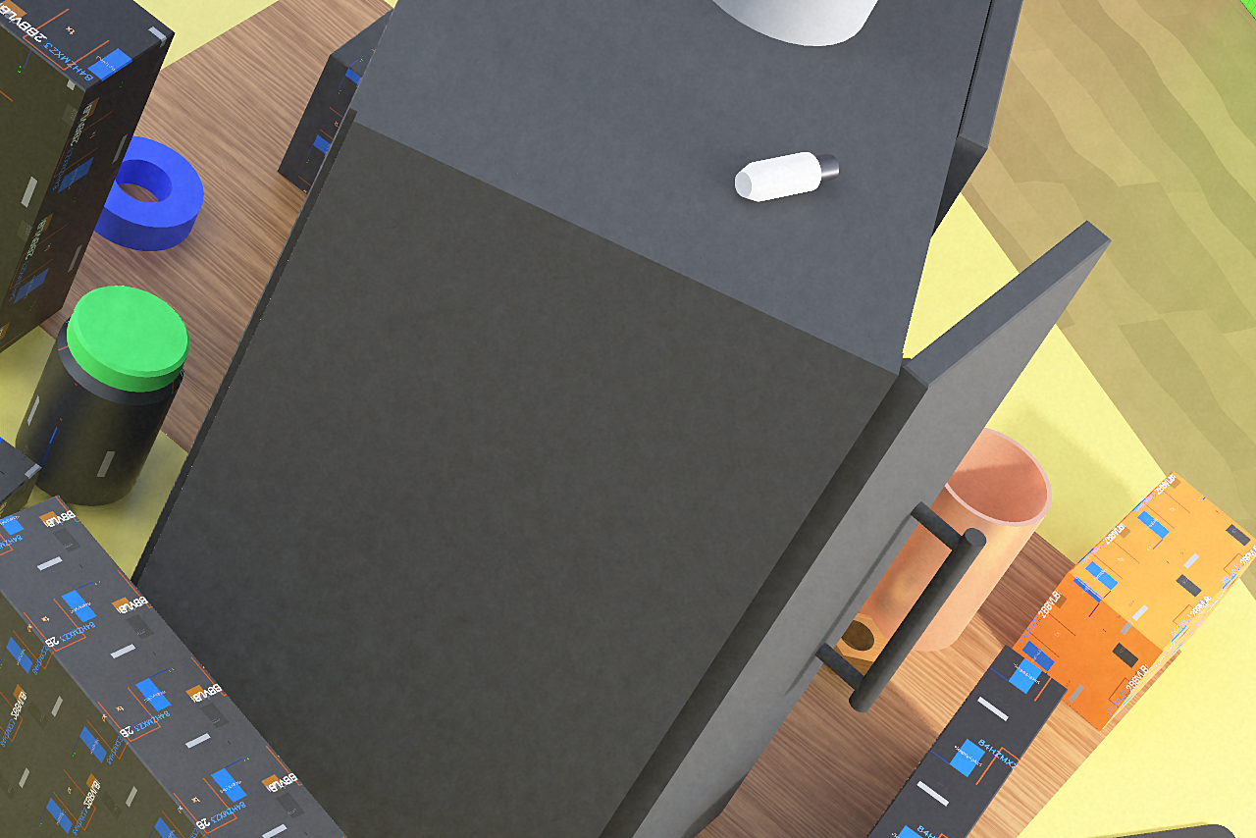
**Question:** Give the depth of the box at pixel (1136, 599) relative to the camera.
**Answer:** Roughly 2.01 meters

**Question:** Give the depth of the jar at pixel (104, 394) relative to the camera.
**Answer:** Roughly 1.80 meters

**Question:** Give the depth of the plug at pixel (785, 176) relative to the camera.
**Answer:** Roughly 1.52 meters

